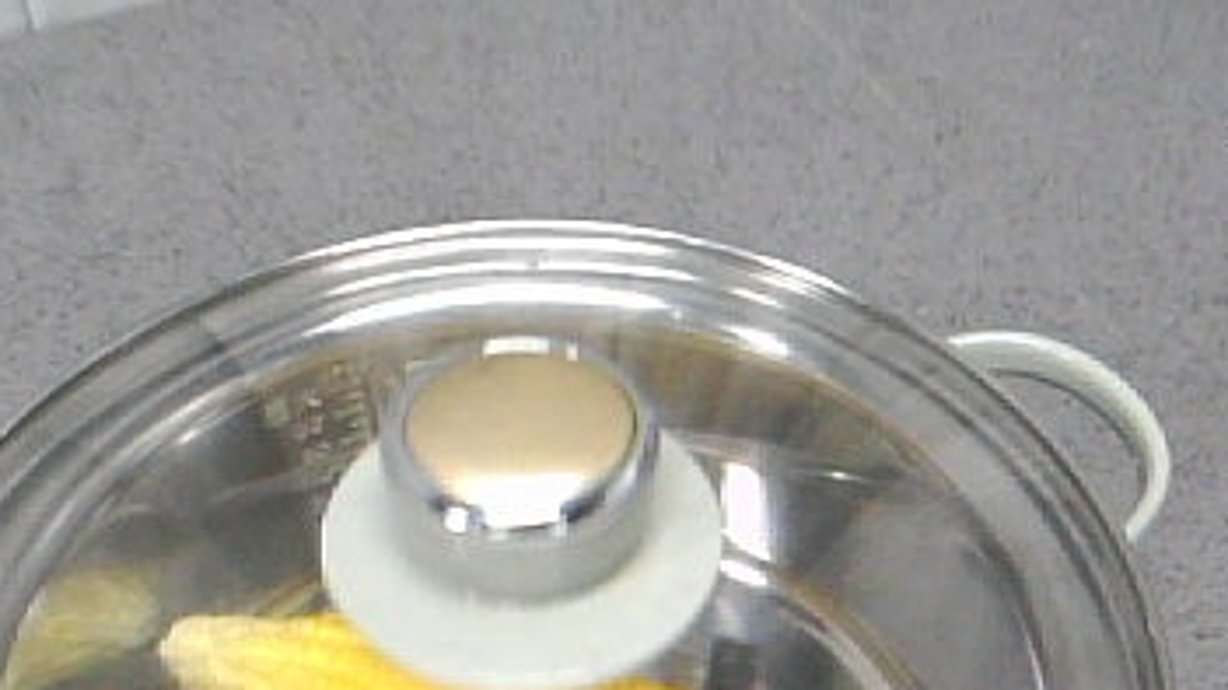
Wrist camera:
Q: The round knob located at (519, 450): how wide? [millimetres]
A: 44
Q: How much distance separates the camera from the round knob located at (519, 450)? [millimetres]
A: 280
